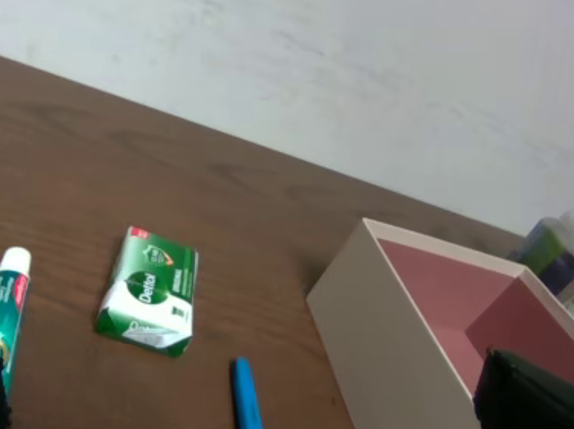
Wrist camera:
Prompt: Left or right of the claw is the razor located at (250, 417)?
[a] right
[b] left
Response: [a] right

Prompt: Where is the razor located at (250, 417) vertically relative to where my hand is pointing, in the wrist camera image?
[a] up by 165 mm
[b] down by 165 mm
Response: [b] down by 165 mm

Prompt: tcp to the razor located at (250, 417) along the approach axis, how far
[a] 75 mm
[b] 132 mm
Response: [b] 132 mm

